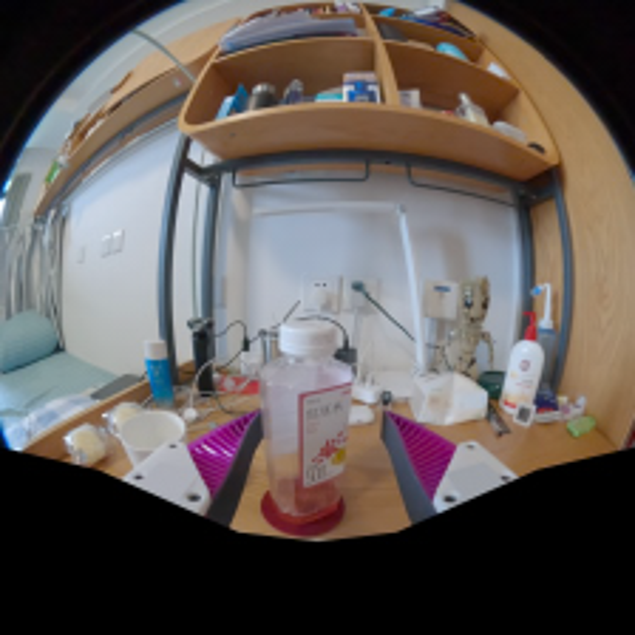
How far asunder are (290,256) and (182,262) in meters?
0.323

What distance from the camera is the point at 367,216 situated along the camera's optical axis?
541mm

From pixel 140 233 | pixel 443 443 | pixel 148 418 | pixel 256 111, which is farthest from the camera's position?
pixel 140 233

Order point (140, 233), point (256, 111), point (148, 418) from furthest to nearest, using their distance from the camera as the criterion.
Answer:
point (140, 233) > point (256, 111) > point (148, 418)

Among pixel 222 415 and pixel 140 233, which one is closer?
pixel 222 415

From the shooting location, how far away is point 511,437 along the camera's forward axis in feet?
0.869

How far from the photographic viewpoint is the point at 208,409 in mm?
387

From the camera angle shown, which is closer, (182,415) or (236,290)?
(182,415)

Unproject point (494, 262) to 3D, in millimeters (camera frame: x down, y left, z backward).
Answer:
(-142, -457, -511)

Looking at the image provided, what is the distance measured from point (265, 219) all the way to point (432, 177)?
16.76 inches

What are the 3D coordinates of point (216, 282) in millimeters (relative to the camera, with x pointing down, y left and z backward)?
(-90, 262, -601)

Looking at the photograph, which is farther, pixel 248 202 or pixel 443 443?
pixel 248 202

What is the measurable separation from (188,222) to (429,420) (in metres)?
0.752

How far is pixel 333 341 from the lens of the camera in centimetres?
16.7

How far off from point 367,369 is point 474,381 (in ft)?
0.834

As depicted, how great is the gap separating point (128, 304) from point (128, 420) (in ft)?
2.260

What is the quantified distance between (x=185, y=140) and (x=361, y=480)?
66.6 centimetres

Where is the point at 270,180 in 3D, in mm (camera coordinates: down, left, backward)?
(-343, 120, -548)

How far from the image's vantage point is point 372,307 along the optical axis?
564mm

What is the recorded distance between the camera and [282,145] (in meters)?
0.409

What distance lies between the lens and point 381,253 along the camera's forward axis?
548mm

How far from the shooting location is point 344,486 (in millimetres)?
237

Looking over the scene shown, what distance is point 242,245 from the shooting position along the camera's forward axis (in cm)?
58.4
